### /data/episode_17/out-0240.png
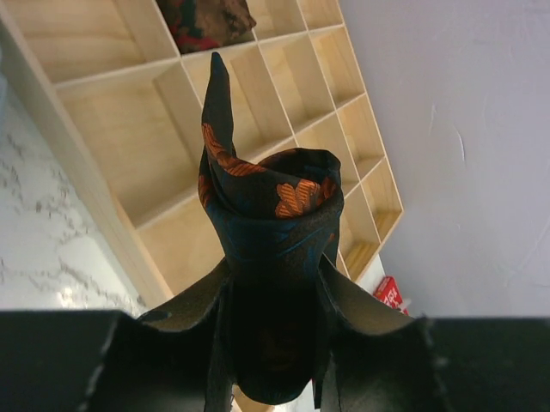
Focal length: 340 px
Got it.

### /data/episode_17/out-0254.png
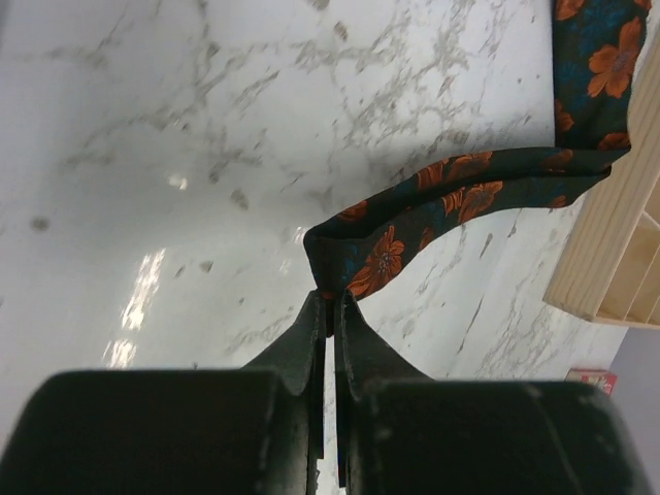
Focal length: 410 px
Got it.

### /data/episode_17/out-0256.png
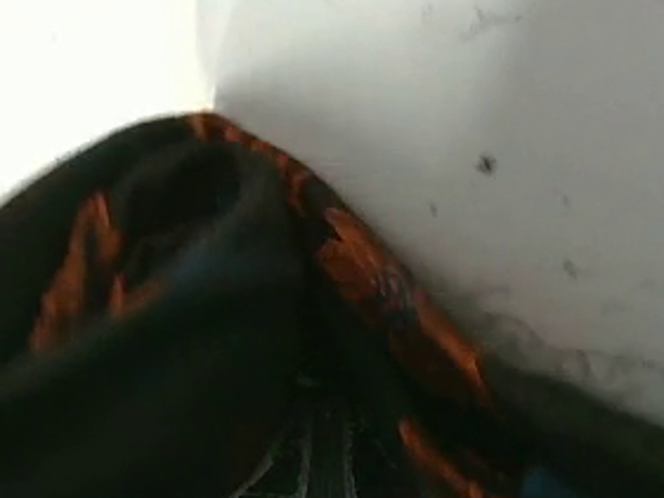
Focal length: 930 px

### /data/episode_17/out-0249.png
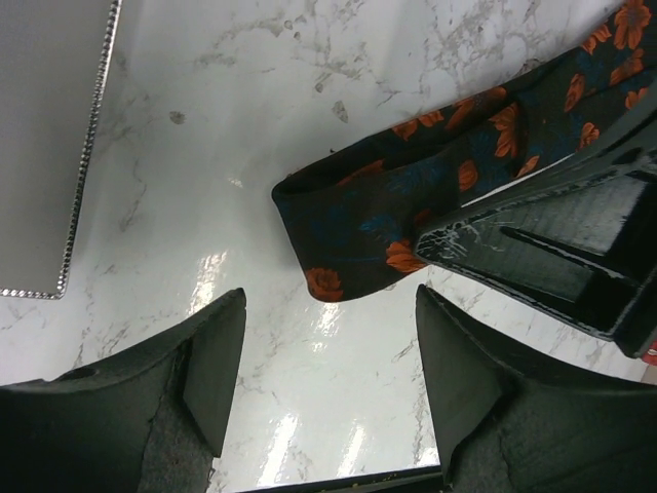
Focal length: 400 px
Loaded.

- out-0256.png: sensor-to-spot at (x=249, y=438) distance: 11 centimeters
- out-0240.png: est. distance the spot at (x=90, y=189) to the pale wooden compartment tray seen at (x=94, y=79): 8 centimeters
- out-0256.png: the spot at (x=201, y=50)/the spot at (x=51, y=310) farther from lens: the spot at (x=201, y=50)
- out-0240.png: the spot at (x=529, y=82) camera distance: 44 centimeters
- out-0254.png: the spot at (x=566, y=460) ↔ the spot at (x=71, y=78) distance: 16 centimeters
